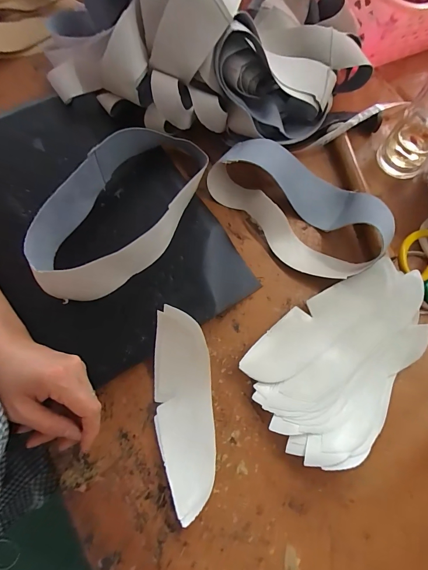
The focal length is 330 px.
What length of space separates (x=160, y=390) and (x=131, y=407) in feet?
0.117

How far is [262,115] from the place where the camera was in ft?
1.444

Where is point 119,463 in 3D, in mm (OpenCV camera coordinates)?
(-100, 189, 346)

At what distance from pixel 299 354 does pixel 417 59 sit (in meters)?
0.599

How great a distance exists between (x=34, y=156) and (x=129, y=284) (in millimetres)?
228

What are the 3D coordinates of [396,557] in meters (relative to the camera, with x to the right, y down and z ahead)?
(0.185, 0.276, 0.330)

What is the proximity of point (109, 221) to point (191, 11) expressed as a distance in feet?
0.822

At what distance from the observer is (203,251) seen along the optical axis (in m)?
0.416

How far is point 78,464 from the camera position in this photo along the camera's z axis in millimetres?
343

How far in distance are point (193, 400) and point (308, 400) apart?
128 millimetres

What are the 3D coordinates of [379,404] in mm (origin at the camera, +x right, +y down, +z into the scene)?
(188, 136, 369)

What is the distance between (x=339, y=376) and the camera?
378 millimetres

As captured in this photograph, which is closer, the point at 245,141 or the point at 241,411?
the point at 241,411

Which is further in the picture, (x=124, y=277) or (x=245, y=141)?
(x=245, y=141)

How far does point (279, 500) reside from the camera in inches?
13.45

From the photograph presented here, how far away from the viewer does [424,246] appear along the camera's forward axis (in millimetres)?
442

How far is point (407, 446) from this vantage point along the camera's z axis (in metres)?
0.366

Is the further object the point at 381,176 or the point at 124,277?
the point at 381,176

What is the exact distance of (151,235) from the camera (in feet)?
1.301

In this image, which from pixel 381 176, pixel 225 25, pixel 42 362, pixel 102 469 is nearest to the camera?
pixel 42 362

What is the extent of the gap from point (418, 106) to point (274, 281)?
353 mm

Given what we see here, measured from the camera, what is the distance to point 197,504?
32.5 cm

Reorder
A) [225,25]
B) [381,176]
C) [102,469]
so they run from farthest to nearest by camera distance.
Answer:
[381,176] → [225,25] → [102,469]
